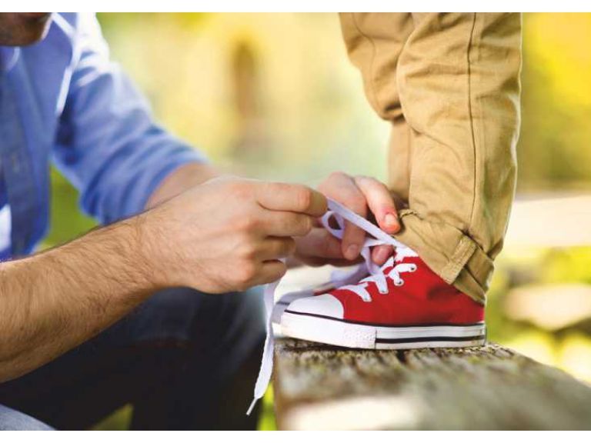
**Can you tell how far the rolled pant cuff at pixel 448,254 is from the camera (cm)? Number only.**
85.3

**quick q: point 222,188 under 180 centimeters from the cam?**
yes

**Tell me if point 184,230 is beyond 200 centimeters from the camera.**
no

